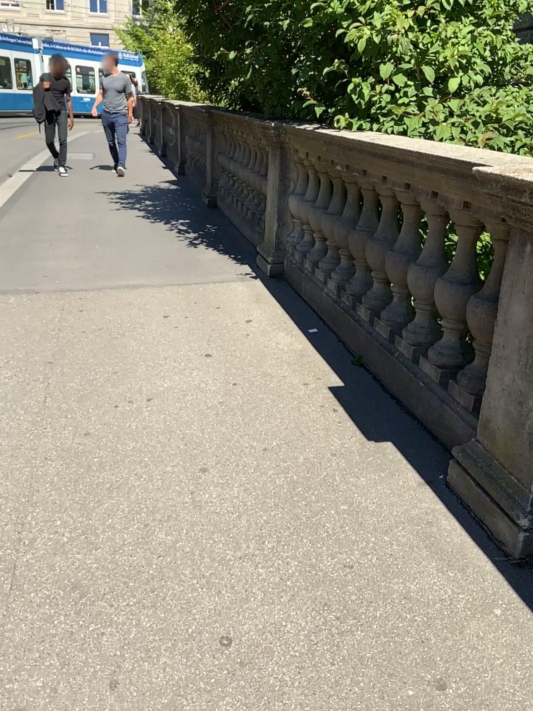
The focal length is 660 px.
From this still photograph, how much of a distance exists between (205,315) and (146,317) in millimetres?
348

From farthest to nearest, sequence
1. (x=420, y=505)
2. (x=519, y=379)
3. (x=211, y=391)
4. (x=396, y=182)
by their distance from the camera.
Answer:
(x=211, y=391)
(x=396, y=182)
(x=420, y=505)
(x=519, y=379)

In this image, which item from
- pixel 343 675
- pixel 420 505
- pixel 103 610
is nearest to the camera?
pixel 343 675

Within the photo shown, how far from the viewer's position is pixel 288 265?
15.0 feet

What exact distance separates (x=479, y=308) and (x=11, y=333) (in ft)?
8.31

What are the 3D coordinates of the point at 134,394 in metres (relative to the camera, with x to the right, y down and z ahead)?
(-0.60, 0.18, 2.96)

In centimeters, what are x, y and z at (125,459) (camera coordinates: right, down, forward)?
(-53, 39, 244)

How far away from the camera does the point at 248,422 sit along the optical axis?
2.74 metres

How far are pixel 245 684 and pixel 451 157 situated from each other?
176cm

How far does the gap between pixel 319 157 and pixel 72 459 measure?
2384 mm

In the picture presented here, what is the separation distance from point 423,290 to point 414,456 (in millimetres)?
803

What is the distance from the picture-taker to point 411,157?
8.10 feet

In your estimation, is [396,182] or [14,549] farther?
[396,182]

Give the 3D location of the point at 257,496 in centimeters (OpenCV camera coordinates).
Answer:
(-3, 48, 223)

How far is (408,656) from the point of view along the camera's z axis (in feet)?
5.24

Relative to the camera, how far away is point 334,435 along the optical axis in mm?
2649

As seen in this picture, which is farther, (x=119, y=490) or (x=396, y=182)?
(x=396, y=182)

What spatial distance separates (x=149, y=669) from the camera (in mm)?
1553

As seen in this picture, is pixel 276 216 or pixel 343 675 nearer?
pixel 343 675

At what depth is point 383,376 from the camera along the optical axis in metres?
3.09

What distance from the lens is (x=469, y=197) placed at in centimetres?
221

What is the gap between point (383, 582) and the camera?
1.84 m

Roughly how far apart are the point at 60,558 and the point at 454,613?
112 centimetres
